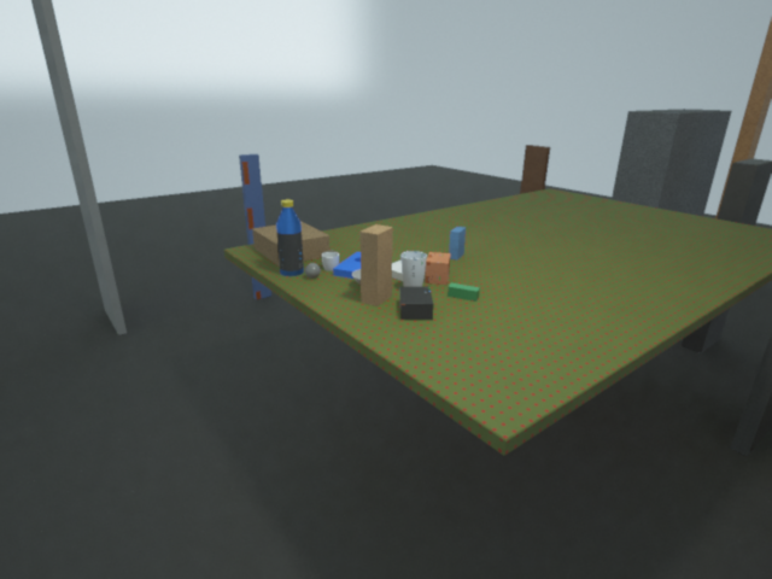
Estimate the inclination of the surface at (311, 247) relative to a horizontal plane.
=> approx. 90 deg
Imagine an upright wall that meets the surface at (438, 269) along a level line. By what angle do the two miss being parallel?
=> approx. 1 deg
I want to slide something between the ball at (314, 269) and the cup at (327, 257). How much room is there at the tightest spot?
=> approx. 39 mm
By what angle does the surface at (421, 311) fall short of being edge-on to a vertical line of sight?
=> approx. 0 deg
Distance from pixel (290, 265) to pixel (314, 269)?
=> approx. 72 mm
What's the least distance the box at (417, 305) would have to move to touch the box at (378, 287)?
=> approx. 30 mm
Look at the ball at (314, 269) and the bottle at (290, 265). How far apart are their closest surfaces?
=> approx. 24 mm
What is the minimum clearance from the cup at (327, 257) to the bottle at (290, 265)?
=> approx. 51 mm
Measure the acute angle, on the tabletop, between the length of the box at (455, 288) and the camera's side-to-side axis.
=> approx. 25 deg
